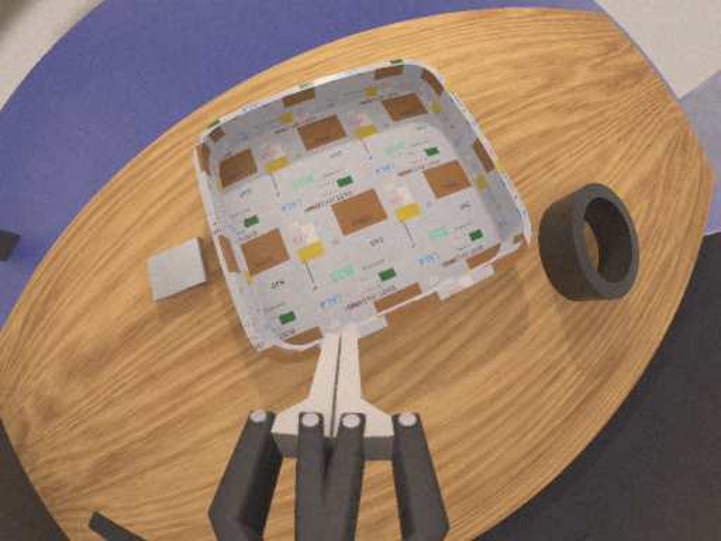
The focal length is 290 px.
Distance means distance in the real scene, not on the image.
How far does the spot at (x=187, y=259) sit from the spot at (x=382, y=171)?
170mm
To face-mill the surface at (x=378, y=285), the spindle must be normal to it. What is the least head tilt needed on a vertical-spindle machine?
0°
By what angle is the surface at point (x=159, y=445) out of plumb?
90°
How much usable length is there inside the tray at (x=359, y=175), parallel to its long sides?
197mm
